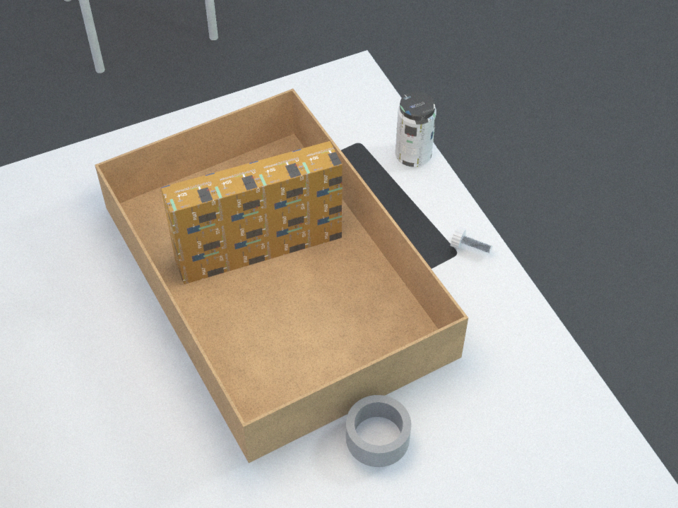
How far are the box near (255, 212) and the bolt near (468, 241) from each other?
approximately 0.40 m

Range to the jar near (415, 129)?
approximately 1.97 m

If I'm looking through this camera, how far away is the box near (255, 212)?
approximately 1.80 m

